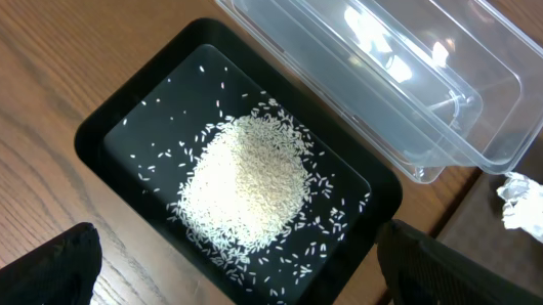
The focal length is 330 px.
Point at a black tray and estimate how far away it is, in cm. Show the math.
Position in the image: (180, 78)
Endpoints: (135, 74), (351, 273)
Size in the image = √((351 - 135)² + (273 - 74)²) = 294 px
Real size ≈ 28.6 cm
Distance from the camera = focal length × real size / size in the image = 330 × 28.6 / 294 = 32.1 cm
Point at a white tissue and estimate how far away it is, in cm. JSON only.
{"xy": [534, 201], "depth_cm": 34.6}
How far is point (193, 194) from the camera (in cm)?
32.9
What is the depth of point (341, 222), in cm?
34.2
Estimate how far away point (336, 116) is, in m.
0.366
